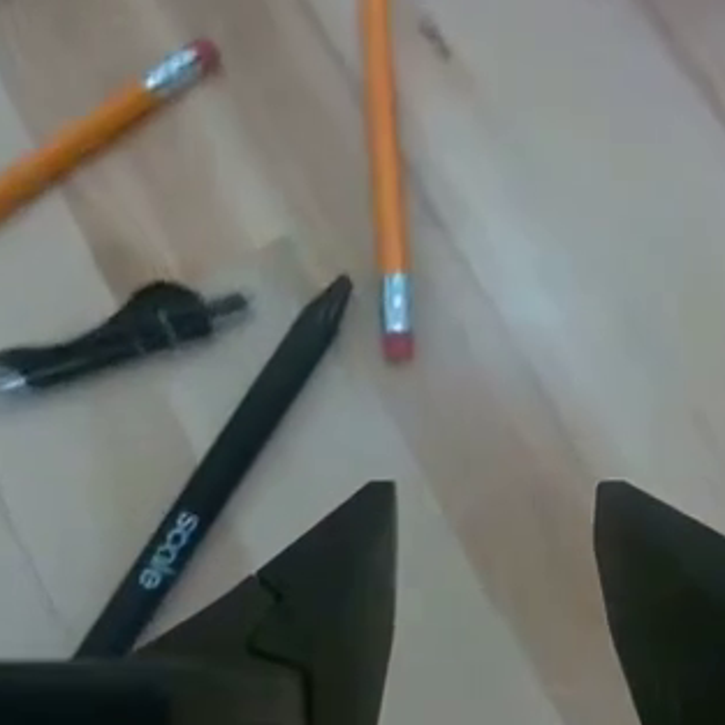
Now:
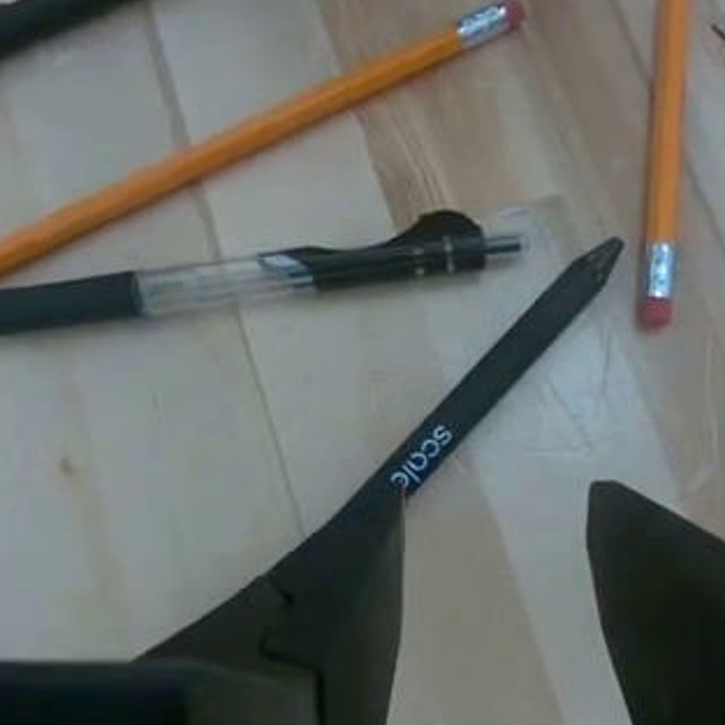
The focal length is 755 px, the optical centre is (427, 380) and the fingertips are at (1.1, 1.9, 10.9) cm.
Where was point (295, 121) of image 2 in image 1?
out of view
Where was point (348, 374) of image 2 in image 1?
[89, 470]
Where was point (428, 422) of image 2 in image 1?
[176, 508]
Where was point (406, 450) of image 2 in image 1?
[155, 544]
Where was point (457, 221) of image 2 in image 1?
[172, 293]
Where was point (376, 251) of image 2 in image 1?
[88, 341]
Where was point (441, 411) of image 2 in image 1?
[189, 491]
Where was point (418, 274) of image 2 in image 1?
[140, 353]
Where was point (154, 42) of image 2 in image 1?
out of view
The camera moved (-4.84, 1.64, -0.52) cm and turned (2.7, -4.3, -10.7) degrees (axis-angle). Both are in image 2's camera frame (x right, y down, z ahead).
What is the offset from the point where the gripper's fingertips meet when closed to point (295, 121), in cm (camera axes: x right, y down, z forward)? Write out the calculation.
Match in image 1: out of view, so can't triangulate
Depth by eye ≈ 19.2 cm
Right of the camera = (x - centre x) * depth / focal length = (295 - 427) * 19.2 / 755 = -3.4 cm
Down from the camera = (y - centre y) * depth / focal length = (121 - 380) * 19.2 / 755 = -6.6 cm
Offset = (right, down, depth) - fingertips = (-3.4, -6.6, 19.2) - (1.1, 1.9, 10.9) = (-4.5, -8.5, 8.3) cm
Would the fingertips close on that exact spot? no
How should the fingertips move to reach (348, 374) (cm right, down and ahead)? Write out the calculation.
Match in image 1: (89, 470)
Lens distortion: small
Without the rotation = (89, 470) rotated by (-2.7, 4.3, 10.7) degrees = (140, 445)
Parallax in x = 140 - 348 = -208 px
Pixels from centre = 140 - 427 = -287 px
Depth = (focal length * move right - pixels from centre * move ahead) / parallax = (755 * (-4.84) - (-287) * (-0.52)) / (-208) = (-3654.2 - 149.24) / (-208) = -3803.44 / (-208) = 18.3 cm
Right of the camera = (x - centre x) * depth / focal length = (348 - 427) * 18.3 / 755 = -1.9 cm
Down from the camera = (y - centre y) * depth / focal length = (374 - 380) * 18.3 / 755 = -0.1 cm
Offset = (right, down, depth) - fingertips = (-1.9, -0.1, 18.3) - (1.1, 1.9, 10.9) = (-3.0, -2.0, 7.4) cm
Would the fingertips close on that exact spot? no
